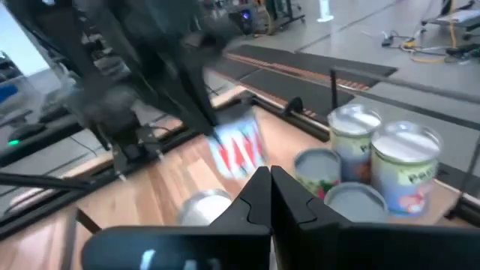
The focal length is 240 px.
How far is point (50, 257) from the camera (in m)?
0.47
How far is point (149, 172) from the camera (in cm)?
62.0
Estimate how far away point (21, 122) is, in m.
0.99
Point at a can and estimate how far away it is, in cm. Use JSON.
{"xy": [406, 142], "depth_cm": 27.0}
